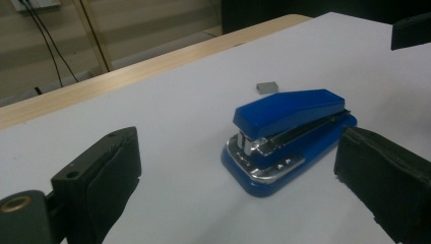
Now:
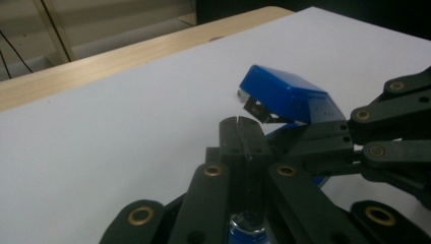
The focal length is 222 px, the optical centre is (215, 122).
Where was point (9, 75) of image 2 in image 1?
[61, 85]
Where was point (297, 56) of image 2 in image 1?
[310, 56]
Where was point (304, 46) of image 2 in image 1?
[318, 47]
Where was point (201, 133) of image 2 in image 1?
[223, 119]
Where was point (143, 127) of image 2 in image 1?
[176, 115]
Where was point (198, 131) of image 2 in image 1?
[220, 118]
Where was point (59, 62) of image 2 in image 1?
[100, 73]
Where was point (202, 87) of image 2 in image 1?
[224, 85]
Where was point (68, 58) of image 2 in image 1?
[108, 70]
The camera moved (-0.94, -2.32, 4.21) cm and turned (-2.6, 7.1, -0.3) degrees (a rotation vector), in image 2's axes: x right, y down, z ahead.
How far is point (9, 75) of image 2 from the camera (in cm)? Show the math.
In image 1: (61, 85)
Lens distortion: small
With the camera's turn undone = (61, 85) rotated by (2.6, -7.1, 0.3) degrees = (15, 69)
Disparity in x = 15 - 9 = 6 px, too small to triangulate
Depth by eye ≈ 100.0 cm
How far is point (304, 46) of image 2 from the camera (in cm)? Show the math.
In image 1: (318, 47)
Lens distortion: small
With the camera's turn undone = (318, 47) rotated by (2.6, -7.1, 0.3) degrees = (288, 40)
Disparity in x = 288 - 304 = -16 px
Pixels from centre = 288 - 215 = 73 px
Depth = (focal length × move right - pixels from centre × move ahead) / disparity = (222 × (-0.94) - 73 × 4.21) / (-16) = (-208.68 - 307.33) / (-16) = -516.01 / (-16) = 32.3 cm
